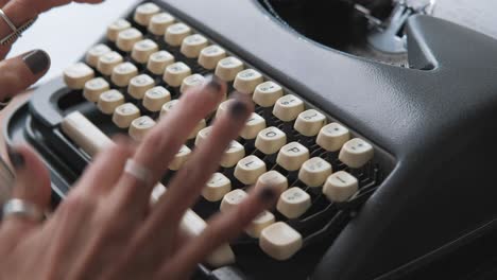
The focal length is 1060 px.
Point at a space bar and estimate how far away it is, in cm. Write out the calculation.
Position in the image: (102, 141)
Endpoints: (66, 118), (232, 262)
Span in pixels = √((232 − 66)² + (262 − 118)²) = 220 px
True span ≈ 10.6 cm
Distance = focal length × true span ÷ span in pixels = 1060 × 10.6 ÷ 220 = 51.1 cm
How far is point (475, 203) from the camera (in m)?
0.459
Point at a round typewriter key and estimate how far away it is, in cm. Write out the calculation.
Position in the image: (340, 187)
Endpoints: (323, 193), (357, 180)
Span in pixels = √((357 − 323)² + (193 − 180)²) = 36 px
True span ≈ 1.5 cm
Distance = focal length × true span ÷ span in pixels = 1060 × 1.5 ÷ 36 = 44.2 cm
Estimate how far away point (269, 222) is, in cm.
44.5
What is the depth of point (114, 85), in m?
0.554
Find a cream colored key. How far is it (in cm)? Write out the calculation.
Position in the image: (280, 241)
Endpoints: (259, 238), (302, 244)
Span in pixels = √((302 − 259)² + (244 − 238)²) = 43 px
True span ≈ 1.8 cm
Distance = focal length × true span ÷ span in pixels = 1060 × 1.8 ÷ 43 = 44.4 cm
